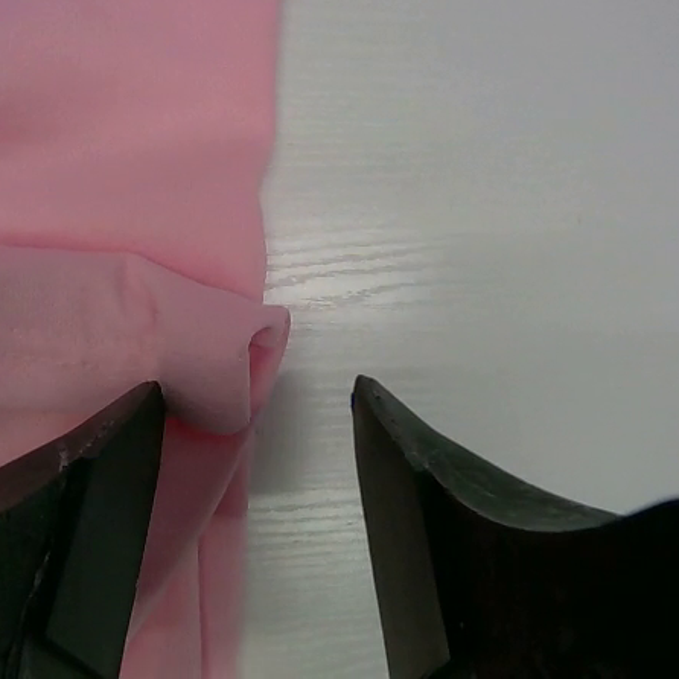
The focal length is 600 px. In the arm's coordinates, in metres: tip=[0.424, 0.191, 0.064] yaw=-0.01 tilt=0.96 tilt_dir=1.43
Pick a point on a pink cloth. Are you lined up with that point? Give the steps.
Pink cloth: pixel (29, 130)
Spot straight below the gripper: (250, 393)
Gap right in the picture ≈ -0.059 m
Gap up in the picture ≈ 0.070 m
Picture right, in the arm's axes = (cos(yaw), sin(yaw)) = (cos(-0.01), sin(-0.01)) = (1.000, -0.010)
Picture up, in the arm's axes = (-sin(yaw), cos(yaw)) = (0.010, 1.000)
Move = gap right × picture right + gap up × picture up = -0.059 × (1.000, -0.010) + 0.070 × (0.010, 1.000) = (-0.058, 0.071) m
Target = tip + move = (0.424, 0.191) + (-0.058, 0.071) = (0.366, 0.262) m
Distance to move = √((-0.058)² + 0.071²) = 0.092 m
Lined up (within 0.02 m)? 0.092 ≥ 0.02, so no
